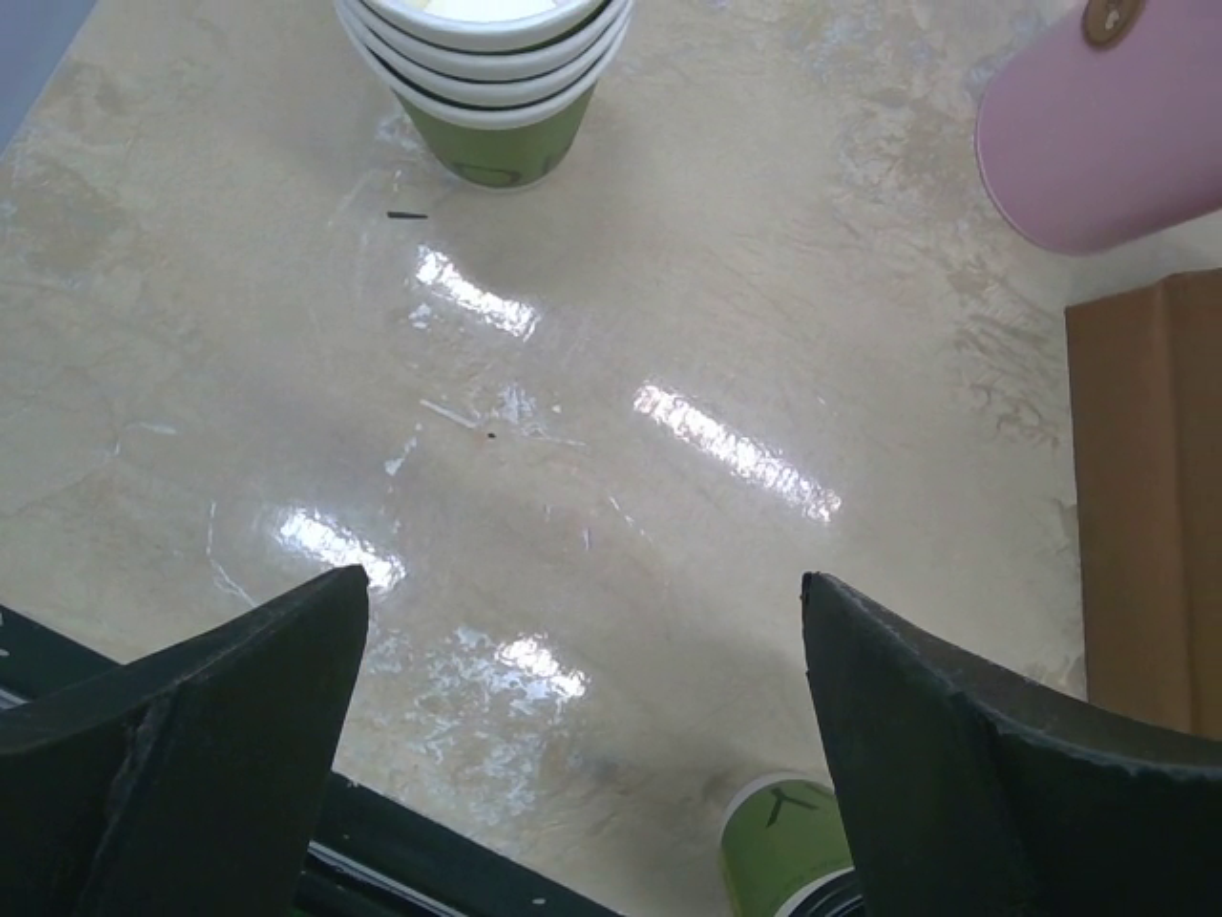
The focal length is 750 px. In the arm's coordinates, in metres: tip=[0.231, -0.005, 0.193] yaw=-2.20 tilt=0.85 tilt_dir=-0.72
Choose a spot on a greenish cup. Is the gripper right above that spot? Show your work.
Greenish cup: at (779, 862)
Where the gripper would land: (557, 520)
Gap right in the picture: about 0.079 m
Gap up in the picture: about -0.118 m
Picture right, in the arm's axes = (cos(yaw), sin(yaw)) = (cos(-2.20), sin(-2.20)) = (-0.589, -0.808)
Picture up, in the arm's axes = (-sin(yaw), cos(yaw)) = (0.808, -0.589)
Move = gap right * picture right + gap up * picture up = 0.079 * (-0.589, -0.808) + (-0.118) * (0.808, -0.589) = (-0.142, 0.006) m
Target = tip + move = (0.231, -0.005) + (-0.142, 0.006) = (0.089, 0.001) m
Distance to move = sqrt((-0.142)^2 + 0.006^2) = 0.142 m
Lined up (within 0.02 m)? 0.142 >= 0.02, so no
